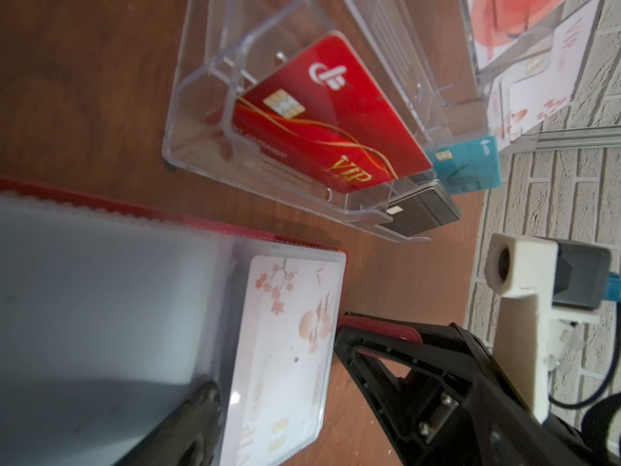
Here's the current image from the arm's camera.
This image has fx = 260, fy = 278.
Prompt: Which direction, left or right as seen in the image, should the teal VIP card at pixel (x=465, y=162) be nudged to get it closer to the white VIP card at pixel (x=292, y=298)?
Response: Left.

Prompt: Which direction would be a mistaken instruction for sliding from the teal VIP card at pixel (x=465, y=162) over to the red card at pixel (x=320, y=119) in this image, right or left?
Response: Right.

